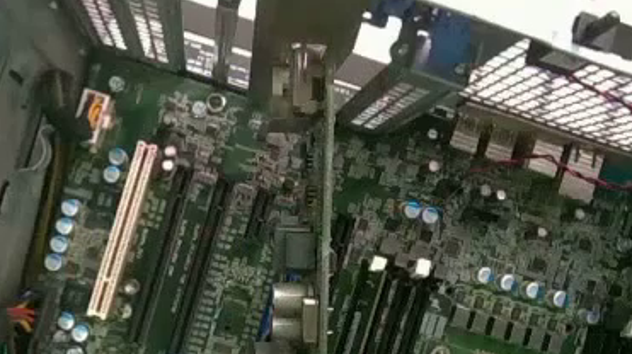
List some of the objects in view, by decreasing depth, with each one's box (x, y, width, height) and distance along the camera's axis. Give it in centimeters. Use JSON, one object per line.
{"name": "black pcie slot", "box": [244, 189, 29, 49], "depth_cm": 36.1}
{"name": "black pcie slot", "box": [129, 167, 63, 177], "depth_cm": 36.1}
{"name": "black pcie slot", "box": [330, 214, 26, 77], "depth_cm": 35.9}
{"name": "white pci slot", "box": [87, 141, 71, 179], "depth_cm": 35.8}

